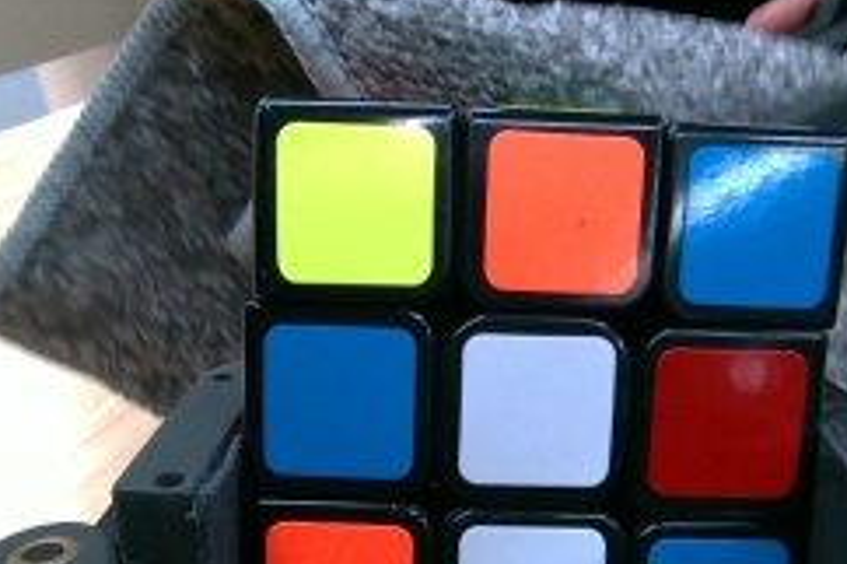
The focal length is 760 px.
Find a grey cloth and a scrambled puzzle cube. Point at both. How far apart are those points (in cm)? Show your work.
Grey cloth: pixel (113, 285), depth ≈ 14.3 cm
Scrambled puzzle cube: pixel (544, 310), depth ≈ 7.9 cm
Offset across the image ≈ 7.2 cm
Depth offset = 14.3 - 7.9 = 6.4 cm
Straight-line distance = √(offset across the image² + depth offset²) = √(7.2² + 6.4²) = 9.6 cm
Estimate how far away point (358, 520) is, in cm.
8.3
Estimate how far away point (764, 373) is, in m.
0.079
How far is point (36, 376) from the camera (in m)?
0.283
